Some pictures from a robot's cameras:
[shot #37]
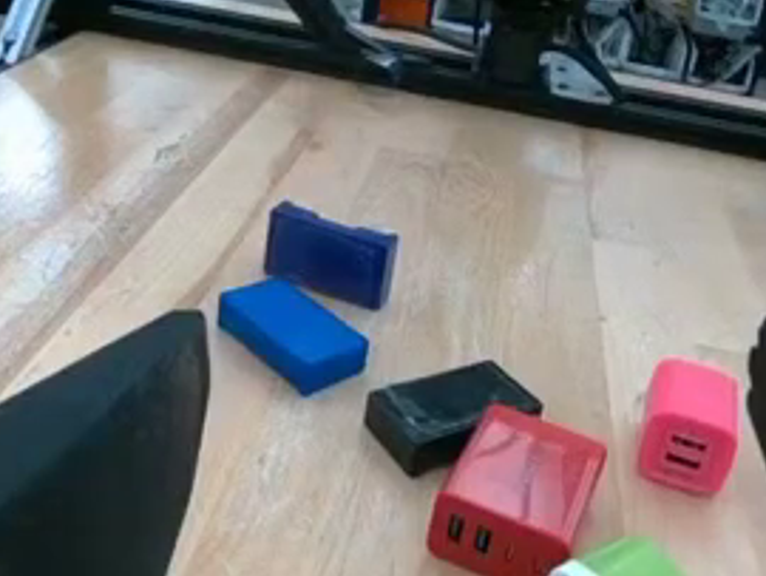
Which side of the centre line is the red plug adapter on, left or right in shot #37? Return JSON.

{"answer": "right"}

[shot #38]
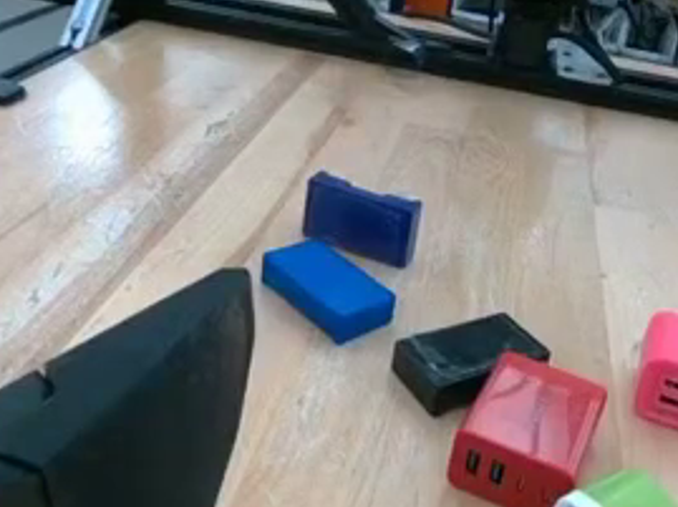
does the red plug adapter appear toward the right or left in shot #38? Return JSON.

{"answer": "right"}

